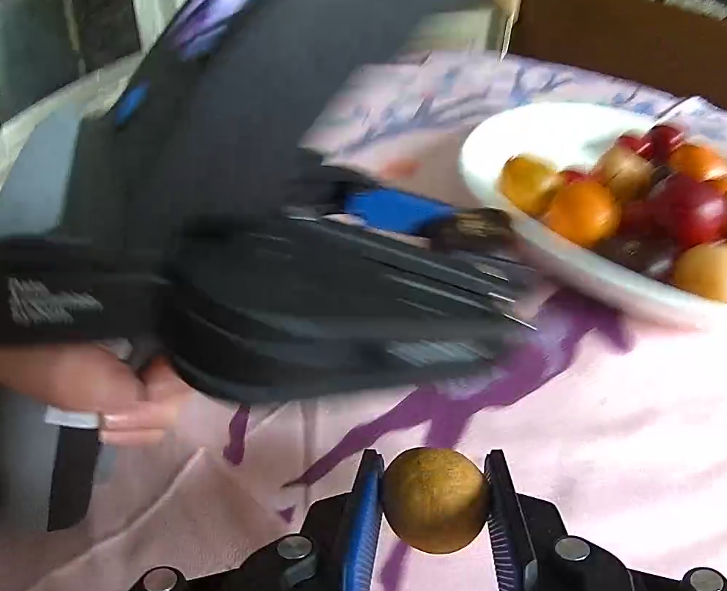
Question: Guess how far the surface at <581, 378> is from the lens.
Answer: 17.3 centimetres

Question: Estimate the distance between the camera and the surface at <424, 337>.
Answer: 8.8 centimetres

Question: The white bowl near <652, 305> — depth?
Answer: 15.7 centimetres

